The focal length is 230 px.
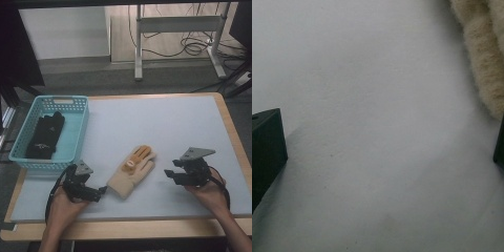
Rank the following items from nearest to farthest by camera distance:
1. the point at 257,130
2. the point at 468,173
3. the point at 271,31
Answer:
the point at 257,130, the point at 468,173, the point at 271,31

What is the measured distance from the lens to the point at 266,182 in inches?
2.99

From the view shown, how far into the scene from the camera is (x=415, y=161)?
9.9 cm

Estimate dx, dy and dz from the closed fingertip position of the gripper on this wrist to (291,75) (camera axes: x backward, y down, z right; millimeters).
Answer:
(-7, -21, -48)

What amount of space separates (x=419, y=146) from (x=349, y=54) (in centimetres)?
6.1

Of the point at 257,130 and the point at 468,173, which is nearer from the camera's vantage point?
the point at 257,130

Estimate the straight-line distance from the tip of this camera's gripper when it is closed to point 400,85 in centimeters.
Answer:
1.8

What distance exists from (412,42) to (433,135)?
2.18 inches

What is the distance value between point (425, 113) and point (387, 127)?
0.020m

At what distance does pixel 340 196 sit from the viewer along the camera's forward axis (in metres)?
0.092

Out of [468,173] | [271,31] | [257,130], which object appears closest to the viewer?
[257,130]

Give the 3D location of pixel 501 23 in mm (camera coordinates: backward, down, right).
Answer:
(-90, -41, 49)

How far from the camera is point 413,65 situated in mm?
119

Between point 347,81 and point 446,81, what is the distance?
0.050 meters

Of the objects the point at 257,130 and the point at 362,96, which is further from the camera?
the point at 362,96

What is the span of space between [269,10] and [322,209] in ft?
0.382

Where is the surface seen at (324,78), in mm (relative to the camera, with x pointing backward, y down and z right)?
(-115, -24, -27)

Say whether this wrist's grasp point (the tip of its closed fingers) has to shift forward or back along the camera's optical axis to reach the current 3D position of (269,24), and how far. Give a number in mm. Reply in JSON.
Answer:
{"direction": "forward", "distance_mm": 20}

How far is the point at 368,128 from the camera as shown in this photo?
0.341 feet

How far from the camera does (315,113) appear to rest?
0.107 meters

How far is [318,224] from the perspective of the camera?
88 mm

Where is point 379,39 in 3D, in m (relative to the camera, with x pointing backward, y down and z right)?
(-0.126, -0.048, 0.001)

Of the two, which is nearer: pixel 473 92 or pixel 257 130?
pixel 257 130

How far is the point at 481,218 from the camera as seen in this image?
0.090 m

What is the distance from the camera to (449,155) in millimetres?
100

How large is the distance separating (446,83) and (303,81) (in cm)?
7.2

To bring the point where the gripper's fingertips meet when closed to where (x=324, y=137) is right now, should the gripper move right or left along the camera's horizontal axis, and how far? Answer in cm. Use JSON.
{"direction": "left", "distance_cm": 2.8}
